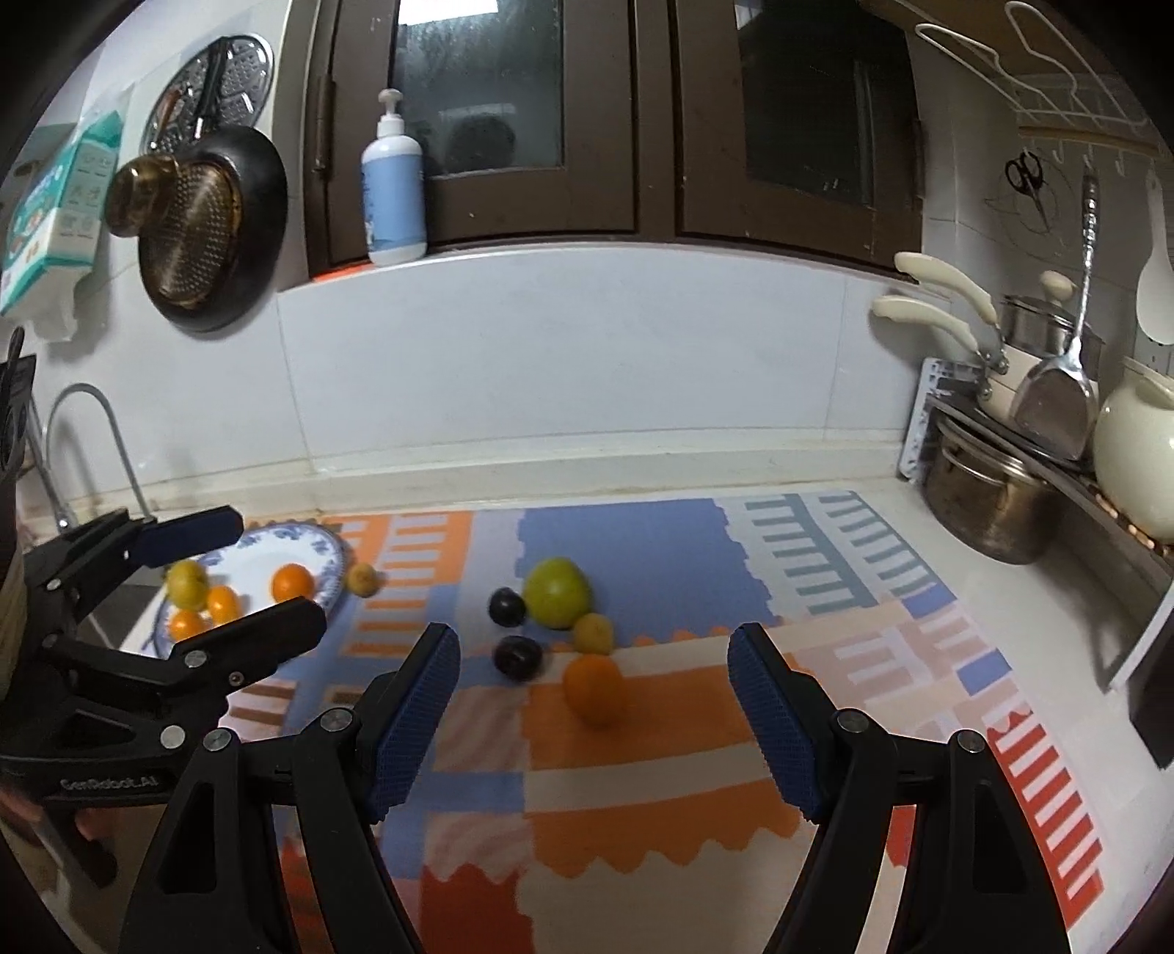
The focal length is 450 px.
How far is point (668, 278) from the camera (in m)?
0.379
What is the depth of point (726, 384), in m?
0.440
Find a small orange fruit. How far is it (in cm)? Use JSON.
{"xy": [291, 581], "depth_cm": 30.0}
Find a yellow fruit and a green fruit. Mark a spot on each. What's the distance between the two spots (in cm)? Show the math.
Yellow fruit: at (593, 634), depth ≈ 27.9 cm
Green fruit: at (556, 591), depth ≈ 28.9 cm
Difference across the image ≈ 3.5 cm
Depth difference = 28.9 − 27.9 = 1.0 cm
Straight-line distance = √(difference across the image² + depth difference²) = √(3.5² + 1.0²) = 3.6 cm
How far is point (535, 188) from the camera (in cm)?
37.7
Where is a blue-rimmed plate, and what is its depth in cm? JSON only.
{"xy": [246, 564], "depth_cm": 35.6}
